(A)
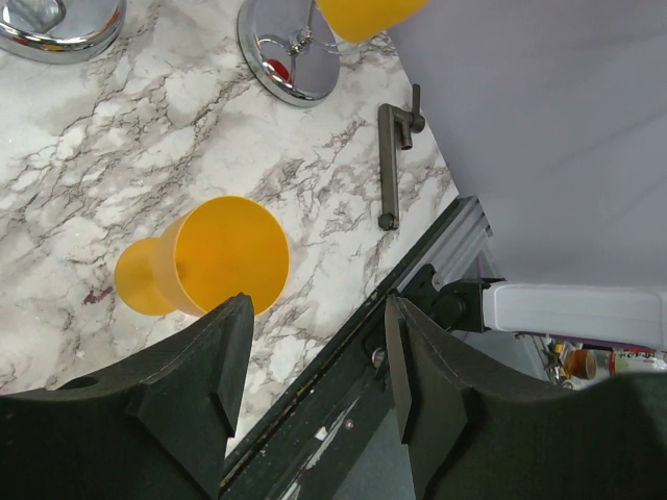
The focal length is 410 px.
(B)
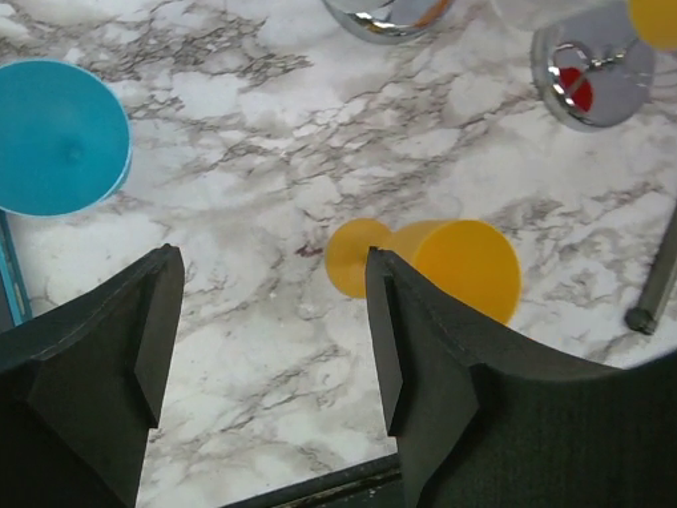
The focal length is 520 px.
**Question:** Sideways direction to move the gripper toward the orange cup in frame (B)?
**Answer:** Right

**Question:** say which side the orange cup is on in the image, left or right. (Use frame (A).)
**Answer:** Left

